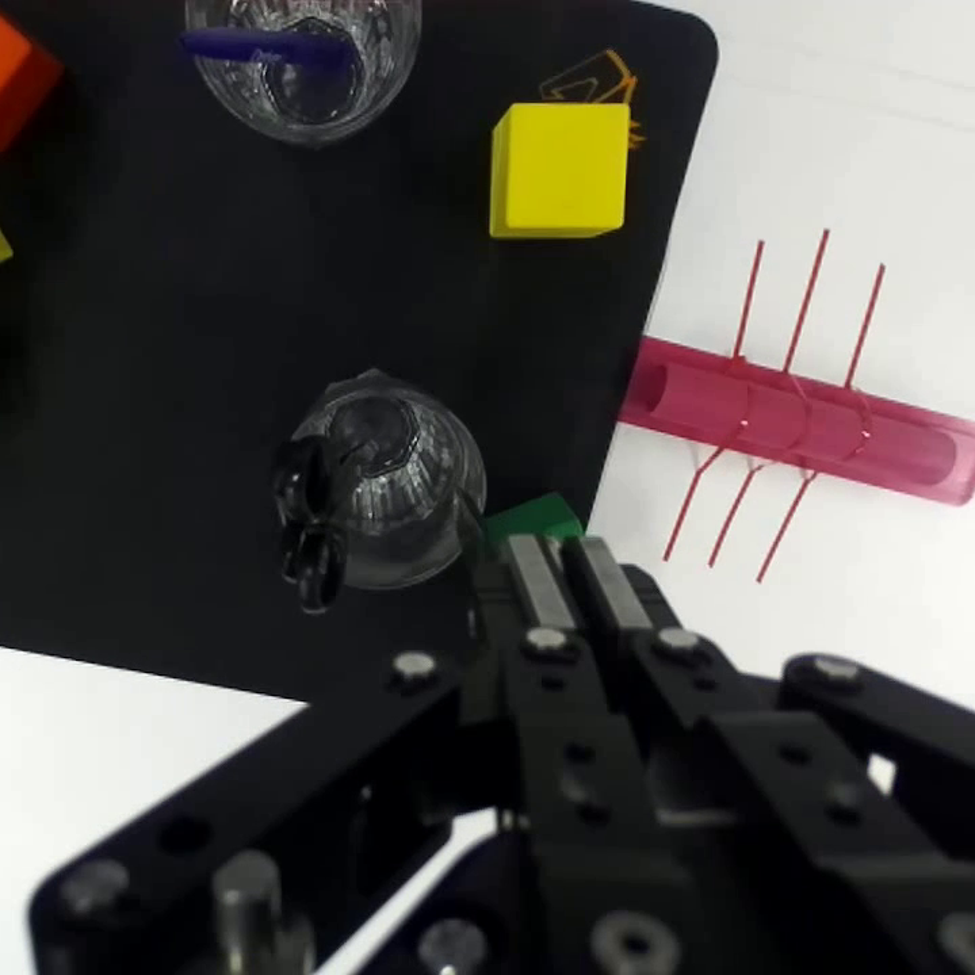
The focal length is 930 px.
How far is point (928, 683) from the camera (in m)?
0.513
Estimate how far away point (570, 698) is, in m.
0.110
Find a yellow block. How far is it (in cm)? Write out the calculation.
Location: (565, 175)
Edges: (559, 237), (562, 103)
Size in the image = sqrt((562 - 559)**2 + (237 - 103)**2) = 134 px
Actual size ~ 5.3 cm
Depth = focal length * actual size / size in the image = 930 * 5.3 / 134 = 36.8 cm
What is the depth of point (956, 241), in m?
0.452
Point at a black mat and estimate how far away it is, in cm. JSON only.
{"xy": [106, 405], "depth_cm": 45.5}
